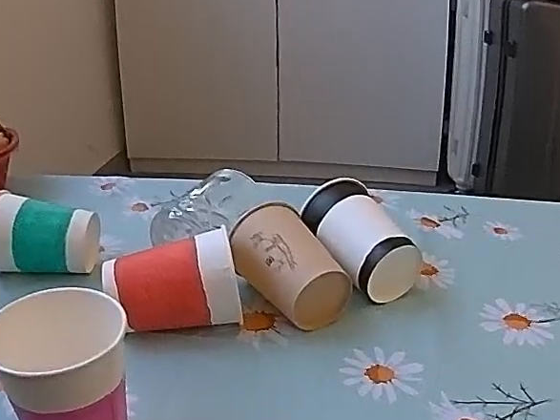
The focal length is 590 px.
If this shot were displayed mirrored, like a selfie preview, is the pink-sleeved cup seen at (51, 346) on the right or left of the brown cup seen at (280, 255)?
=> right
From the camera's view, a person staring at the brown cup seen at (280, 255) hears 'look at the pink-sleeved cup seen at (51, 346)'. Which way do they turn, right or left?
=> left
